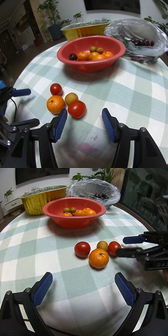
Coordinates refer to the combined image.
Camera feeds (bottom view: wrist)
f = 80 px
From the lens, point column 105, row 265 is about 14.4 centimetres away.
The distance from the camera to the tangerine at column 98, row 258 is 13.9 centimetres.
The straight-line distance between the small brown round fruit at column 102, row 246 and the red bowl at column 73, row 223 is 9.1 centimetres.
